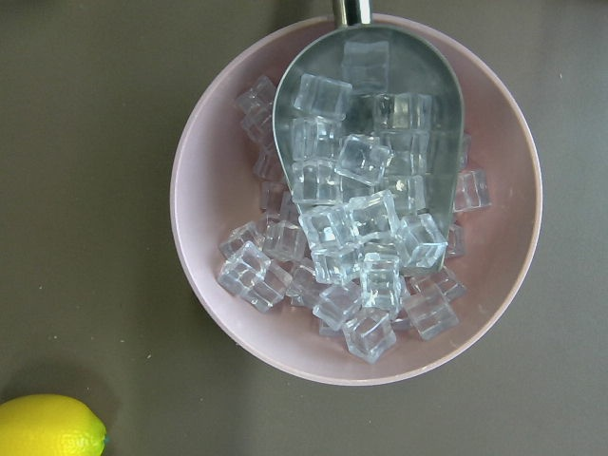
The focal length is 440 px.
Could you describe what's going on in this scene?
A pale pink bowl holds a pile of clear cubes that look like ice, with a metal scoop resting in it and filled with some of the cubes. A yellow lemon with a greenish tip is partly visible in the bottom left corner. Everything sits on a plain grey-brown surface seen from above.

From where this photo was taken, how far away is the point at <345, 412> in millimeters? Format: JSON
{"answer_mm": 343}

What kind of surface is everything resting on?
A plain grey-brown surface

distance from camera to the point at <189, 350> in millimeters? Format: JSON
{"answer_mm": 340}

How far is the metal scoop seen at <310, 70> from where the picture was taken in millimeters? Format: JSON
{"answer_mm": 235}

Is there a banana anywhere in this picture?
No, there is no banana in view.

